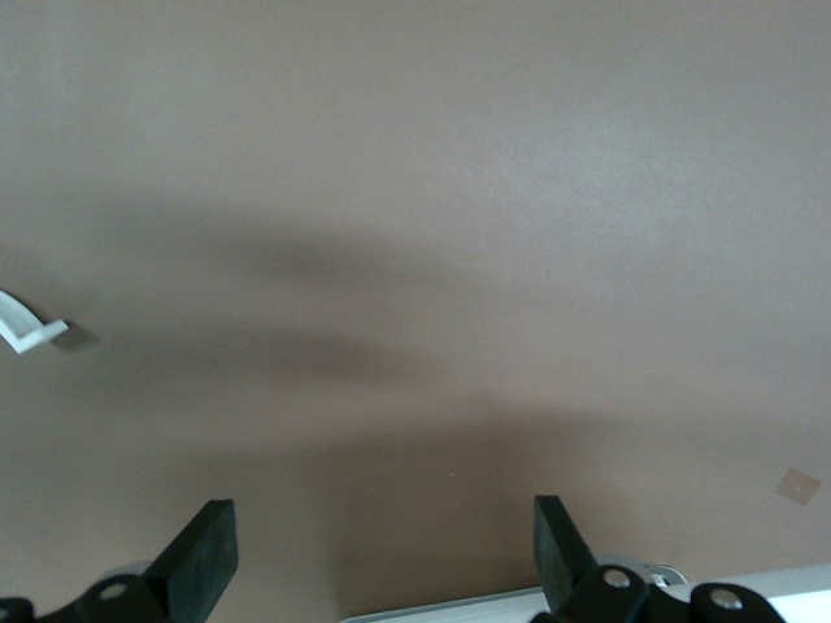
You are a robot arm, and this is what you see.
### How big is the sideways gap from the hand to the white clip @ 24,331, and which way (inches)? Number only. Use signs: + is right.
-10.6

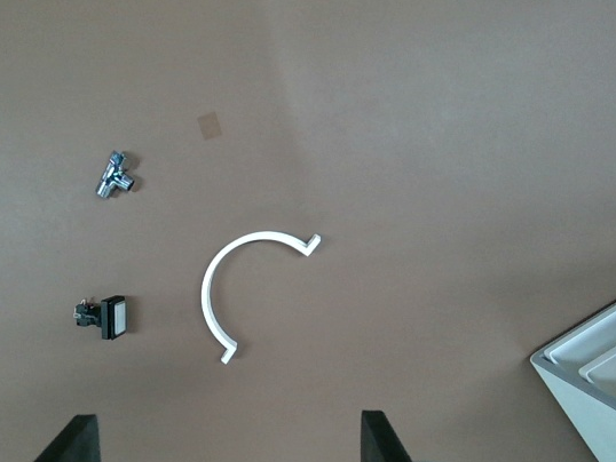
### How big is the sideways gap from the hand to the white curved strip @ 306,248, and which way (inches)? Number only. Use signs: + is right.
2.6

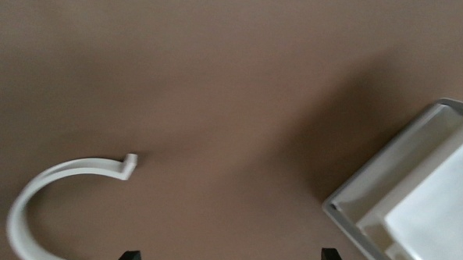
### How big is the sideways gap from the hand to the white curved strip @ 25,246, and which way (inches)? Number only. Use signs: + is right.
-10.1

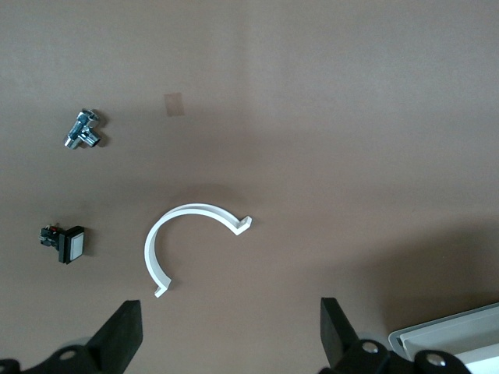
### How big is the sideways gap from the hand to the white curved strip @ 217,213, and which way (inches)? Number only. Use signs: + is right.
-1.6

